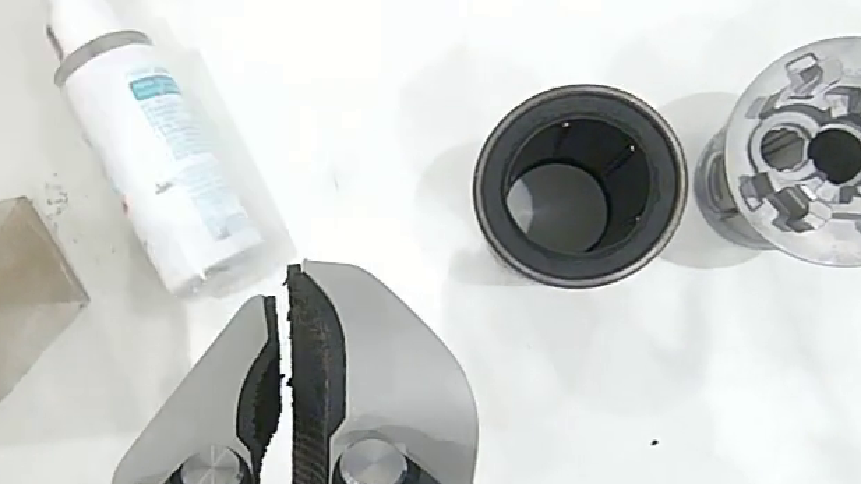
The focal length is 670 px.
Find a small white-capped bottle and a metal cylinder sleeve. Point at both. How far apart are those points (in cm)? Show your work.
Small white-capped bottle: pixel (183, 207), depth ≈ 25.5 cm
Metal cylinder sleeve: pixel (840, 155), depth ≈ 16.7 cm
Gap across the image ≈ 19.1 cm
Depth gap = 25.5 - 16.7 = 8.8 cm
Straight-line distance = √(gap across the image² + depth gap²) = √(19.1² + 8.8²) = 21.0 cm
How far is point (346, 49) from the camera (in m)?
0.251
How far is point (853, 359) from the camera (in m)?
0.212
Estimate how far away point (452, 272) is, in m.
0.243
